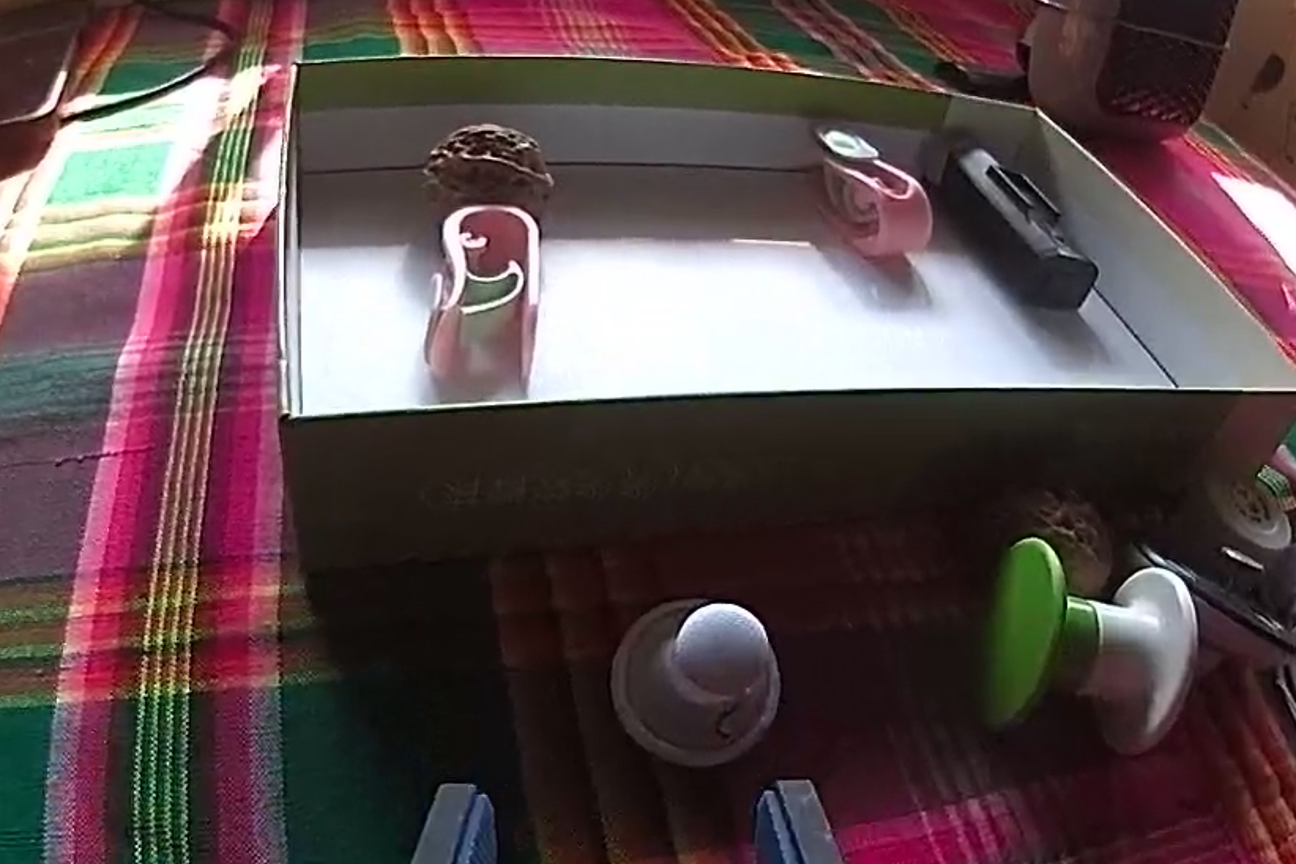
(1) open gripper how much for the pink clip @ (484,300)? Roughly is fine.
Solution: 1 in.
